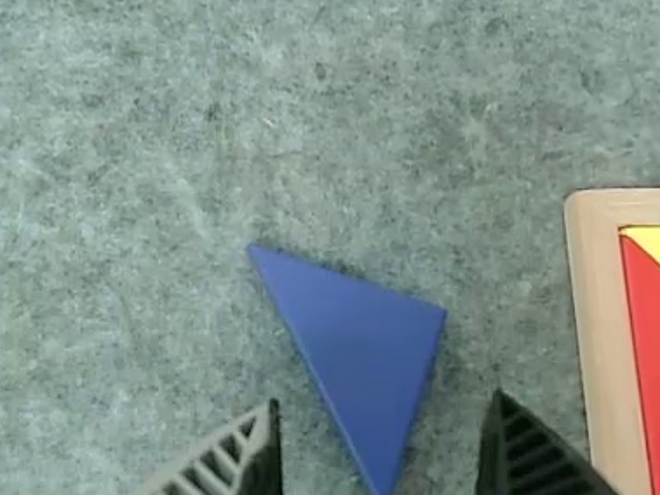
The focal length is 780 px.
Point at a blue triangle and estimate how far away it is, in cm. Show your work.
Location: (357, 352)
Edges: (314, 379), (444, 312)
Size in the image = √((444 - 314)² + (379 - 312)²) = 146 px
Actual size ≈ 3.3 cm
Distance from the camera = focal length · actual size / size in the image = 780 · 3.3 / 146 = 17.6 cm
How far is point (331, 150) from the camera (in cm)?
19.6
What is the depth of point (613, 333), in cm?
18.8
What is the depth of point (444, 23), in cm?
20.9
